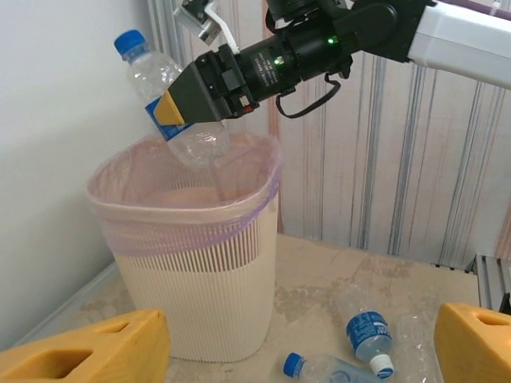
After the wrist spins the camera 360 degrees about its viewing axis, where does the pink liner at (x=138, y=226) appear, left or right?
left
Is the pink liner at (x=138, y=226)'s pixel x-coordinate greater than half the image width?
no
